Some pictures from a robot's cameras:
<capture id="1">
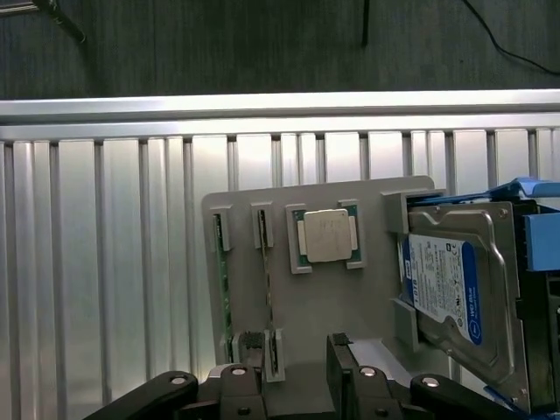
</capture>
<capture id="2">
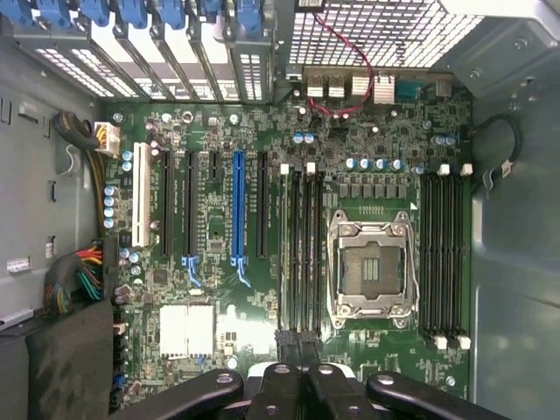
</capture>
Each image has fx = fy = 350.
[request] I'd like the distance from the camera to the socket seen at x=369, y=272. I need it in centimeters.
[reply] The depth is 30.4 centimetres.
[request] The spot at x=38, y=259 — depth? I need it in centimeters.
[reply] Roughly 22.6 centimetres from the viewpoint.
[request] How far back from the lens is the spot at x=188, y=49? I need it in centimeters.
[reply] Somewhere near 20.7 centimetres.
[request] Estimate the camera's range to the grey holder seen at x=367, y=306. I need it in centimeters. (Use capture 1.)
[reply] Maybe 30.6 centimetres.
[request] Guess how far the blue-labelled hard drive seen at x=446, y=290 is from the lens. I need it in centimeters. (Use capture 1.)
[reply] 22.2 centimetres or so.
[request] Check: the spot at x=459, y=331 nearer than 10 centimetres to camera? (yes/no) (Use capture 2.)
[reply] No
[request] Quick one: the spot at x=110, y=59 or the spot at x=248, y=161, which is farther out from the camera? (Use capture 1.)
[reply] It's the spot at x=110, y=59.
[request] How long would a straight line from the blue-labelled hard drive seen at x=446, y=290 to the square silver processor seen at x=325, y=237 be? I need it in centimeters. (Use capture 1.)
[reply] Around 10.2 centimetres, point to point.
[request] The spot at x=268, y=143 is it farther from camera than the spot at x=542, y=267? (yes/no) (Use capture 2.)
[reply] Yes
